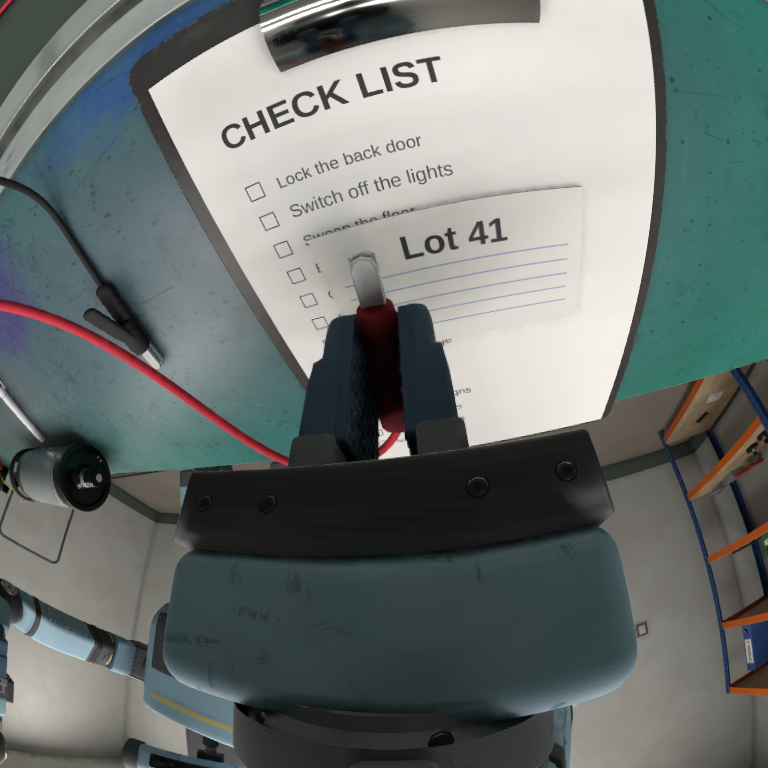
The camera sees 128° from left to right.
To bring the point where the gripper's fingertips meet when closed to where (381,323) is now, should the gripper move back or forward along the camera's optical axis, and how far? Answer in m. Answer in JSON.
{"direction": "back", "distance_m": 0.021}

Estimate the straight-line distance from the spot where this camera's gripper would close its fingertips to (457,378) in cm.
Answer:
9.5

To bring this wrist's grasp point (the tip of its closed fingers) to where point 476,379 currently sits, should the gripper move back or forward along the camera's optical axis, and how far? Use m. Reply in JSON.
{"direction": "forward", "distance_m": 0.083}

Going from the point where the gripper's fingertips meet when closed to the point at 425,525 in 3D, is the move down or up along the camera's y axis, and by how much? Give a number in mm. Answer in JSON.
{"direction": "down", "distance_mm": 39}

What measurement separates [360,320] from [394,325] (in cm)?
1.1

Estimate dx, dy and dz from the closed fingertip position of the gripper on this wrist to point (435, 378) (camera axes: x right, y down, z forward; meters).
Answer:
(0.012, 0.012, -0.042)

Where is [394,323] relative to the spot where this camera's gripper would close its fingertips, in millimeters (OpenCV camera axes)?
(2, -6, -19)

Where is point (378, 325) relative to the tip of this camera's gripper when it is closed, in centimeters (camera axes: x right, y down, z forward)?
(-0.3, -0.5, -2.1)

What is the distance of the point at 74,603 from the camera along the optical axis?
155.4 cm

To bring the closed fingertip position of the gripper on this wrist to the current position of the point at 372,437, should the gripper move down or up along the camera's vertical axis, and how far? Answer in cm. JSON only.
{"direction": "down", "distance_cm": 3.1}

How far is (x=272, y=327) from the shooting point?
0.600ft

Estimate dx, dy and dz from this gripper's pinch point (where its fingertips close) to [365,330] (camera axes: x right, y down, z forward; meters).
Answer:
(-0.007, -0.004, -0.019)

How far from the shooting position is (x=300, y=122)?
4.07 inches

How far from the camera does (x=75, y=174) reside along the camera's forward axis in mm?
101

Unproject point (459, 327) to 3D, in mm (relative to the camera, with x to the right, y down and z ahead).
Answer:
(41, -30, 180)

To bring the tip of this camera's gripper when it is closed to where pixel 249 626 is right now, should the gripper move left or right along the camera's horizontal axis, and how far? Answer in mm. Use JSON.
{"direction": "left", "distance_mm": 26}

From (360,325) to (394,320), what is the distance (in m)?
0.01

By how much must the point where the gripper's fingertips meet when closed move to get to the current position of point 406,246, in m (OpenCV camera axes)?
(0.009, -0.048, 0.015)

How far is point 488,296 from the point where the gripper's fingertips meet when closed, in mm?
69

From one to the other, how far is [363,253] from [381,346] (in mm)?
32
